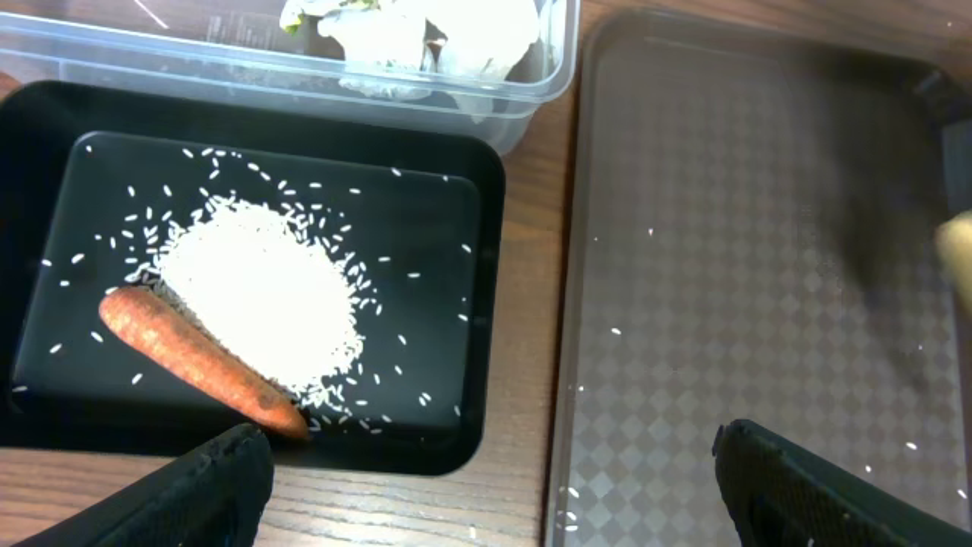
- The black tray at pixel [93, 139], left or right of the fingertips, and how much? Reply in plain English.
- My estimate is 9.5 in to the left.
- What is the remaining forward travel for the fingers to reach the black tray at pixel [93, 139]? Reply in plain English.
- 9.1 in in the pointing direction.
